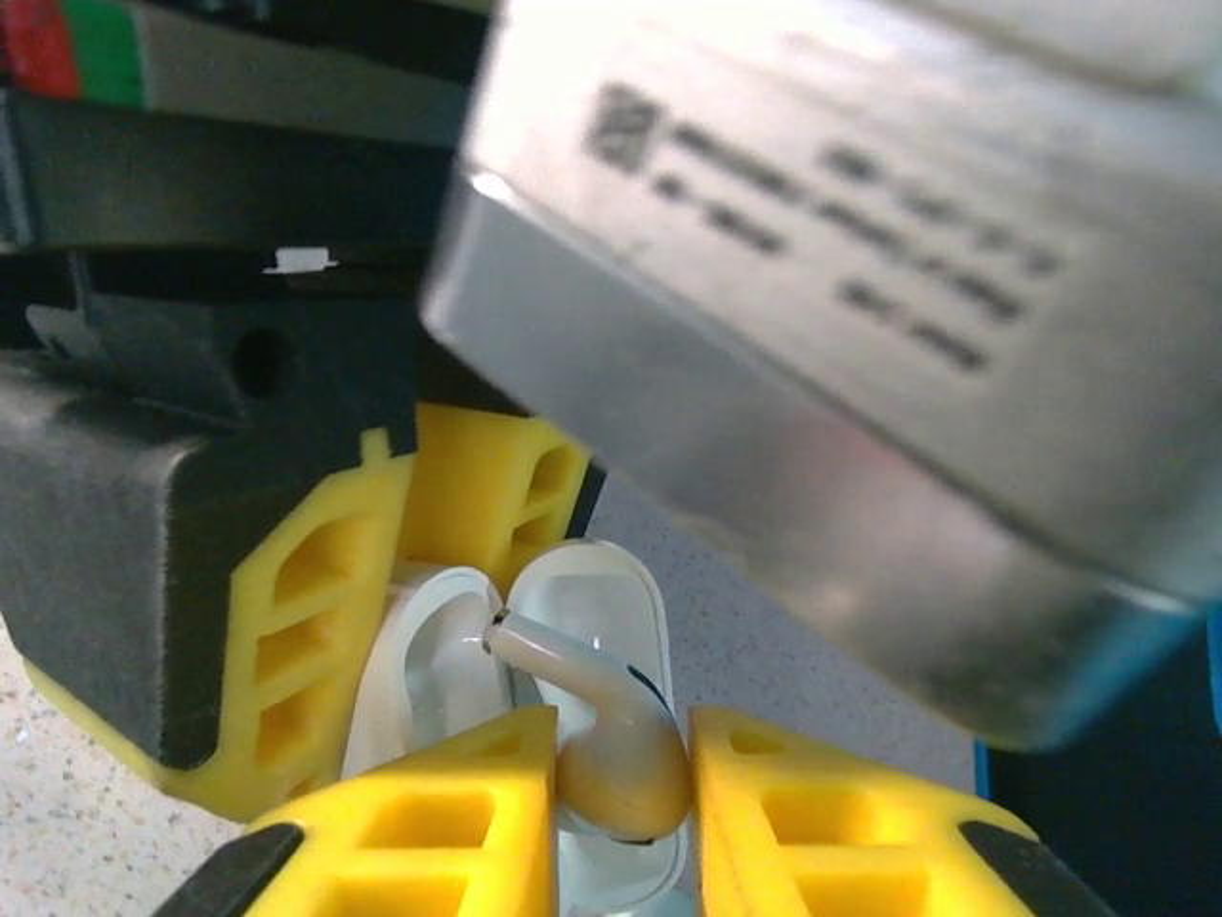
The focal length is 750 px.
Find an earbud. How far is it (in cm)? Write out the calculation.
Location: (621, 768)
Opposite edges: (553, 628), (655, 838)
Size in the image = sqrt((655 - 553)^2 + (838 - 628)^2) = 233 px
True size: about 2.7 cm
Distance = focal length * true size / size in the image = 750 * 2.7 / 233 = 8.7 cm
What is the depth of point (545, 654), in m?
0.091
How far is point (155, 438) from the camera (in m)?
0.061
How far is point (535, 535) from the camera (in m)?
0.112
